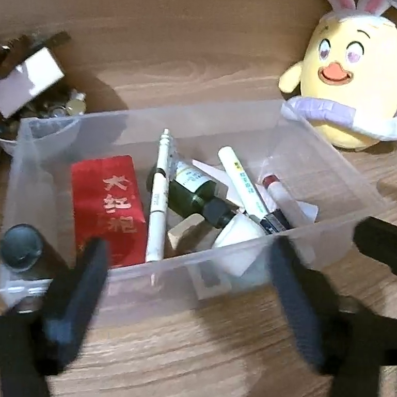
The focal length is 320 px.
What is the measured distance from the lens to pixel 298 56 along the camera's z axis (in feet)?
1.372

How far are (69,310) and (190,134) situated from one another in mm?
246

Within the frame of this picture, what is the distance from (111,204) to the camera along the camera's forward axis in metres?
0.241

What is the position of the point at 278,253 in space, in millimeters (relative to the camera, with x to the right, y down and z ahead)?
(28, 20, 110)

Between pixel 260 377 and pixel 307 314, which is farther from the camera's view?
pixel 260 377

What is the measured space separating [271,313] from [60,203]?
20.8 centimetres

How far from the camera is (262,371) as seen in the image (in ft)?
0.627

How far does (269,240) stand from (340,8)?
347 millimetres

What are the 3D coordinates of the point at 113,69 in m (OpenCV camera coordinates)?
(-0.101, -0.152, 0.343)

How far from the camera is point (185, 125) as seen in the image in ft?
0.955

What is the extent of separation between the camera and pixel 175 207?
25.5 centimetres

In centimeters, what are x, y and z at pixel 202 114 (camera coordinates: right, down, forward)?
(0.4, -7.8, 28.9)

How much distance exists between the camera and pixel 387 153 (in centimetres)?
40.0

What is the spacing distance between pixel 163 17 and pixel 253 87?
0.559 feet

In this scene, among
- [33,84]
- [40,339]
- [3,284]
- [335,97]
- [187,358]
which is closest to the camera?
[40,339]

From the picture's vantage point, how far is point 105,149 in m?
0.279

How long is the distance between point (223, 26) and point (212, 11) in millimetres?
25

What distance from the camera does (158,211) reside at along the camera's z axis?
0.222 m

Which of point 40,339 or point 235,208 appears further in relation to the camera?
point 235,208

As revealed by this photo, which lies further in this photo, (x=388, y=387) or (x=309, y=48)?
(x=309, y=48)

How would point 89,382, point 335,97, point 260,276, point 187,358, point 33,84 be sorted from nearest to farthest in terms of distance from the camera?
point 89,382, point 187,358, point 260,276, point 33,84, point 335,97

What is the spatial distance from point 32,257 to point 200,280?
0.097 metres

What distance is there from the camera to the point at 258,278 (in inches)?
8.64
